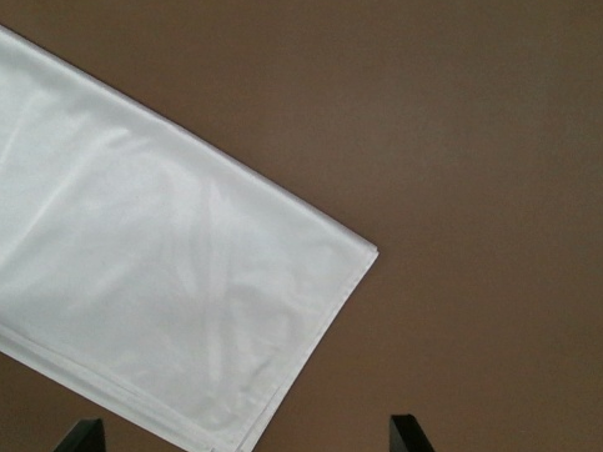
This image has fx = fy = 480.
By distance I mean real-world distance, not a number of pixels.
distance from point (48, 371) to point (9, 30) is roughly 16.6 inches
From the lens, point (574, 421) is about 24.6 inches away.
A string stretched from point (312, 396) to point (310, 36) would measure 17.4 inches.
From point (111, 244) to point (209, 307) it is 5.7 inches.
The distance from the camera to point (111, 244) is 23.1 inches.
